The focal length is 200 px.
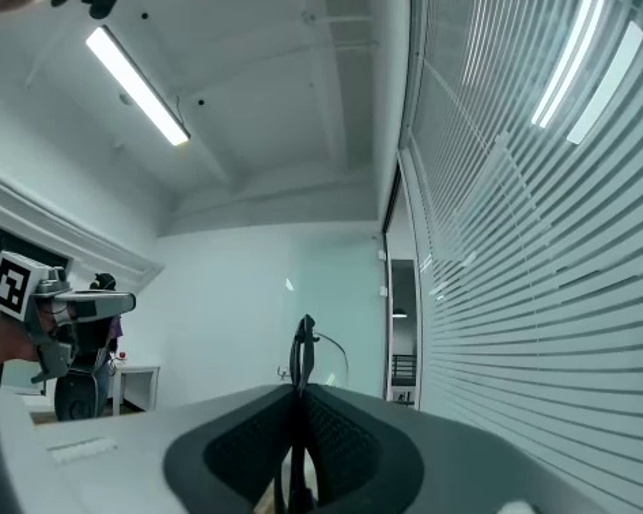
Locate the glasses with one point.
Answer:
[303,346]

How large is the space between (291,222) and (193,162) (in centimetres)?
161.9

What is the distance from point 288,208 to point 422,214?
1677 millimetres

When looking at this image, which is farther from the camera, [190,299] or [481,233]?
[190,299]

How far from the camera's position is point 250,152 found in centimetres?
233.5

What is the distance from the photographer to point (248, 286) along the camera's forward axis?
1956 millimetres

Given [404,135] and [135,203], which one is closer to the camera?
[404,135]

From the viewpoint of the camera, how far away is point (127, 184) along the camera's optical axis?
1.993m

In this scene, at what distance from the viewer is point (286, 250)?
2042 mm

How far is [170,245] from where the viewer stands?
93.51 inches

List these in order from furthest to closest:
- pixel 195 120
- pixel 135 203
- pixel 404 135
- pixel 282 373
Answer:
1. pixel 135 203
2. pixel 195 120
3. pixel 282 373
4. pixel 404 135

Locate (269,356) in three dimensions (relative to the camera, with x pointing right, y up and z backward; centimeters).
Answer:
(-45.6, -89.1, -165.0)

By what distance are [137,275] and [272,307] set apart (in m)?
2.163

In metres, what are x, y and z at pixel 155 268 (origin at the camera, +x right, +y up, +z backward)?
(-2.216, -0.098, -2.244)

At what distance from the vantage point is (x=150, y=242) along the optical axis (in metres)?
2.399

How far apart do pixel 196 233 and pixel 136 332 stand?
156.8 cm

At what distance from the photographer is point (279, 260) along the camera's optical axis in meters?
2.013

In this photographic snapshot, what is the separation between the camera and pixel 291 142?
223.4 centimetres
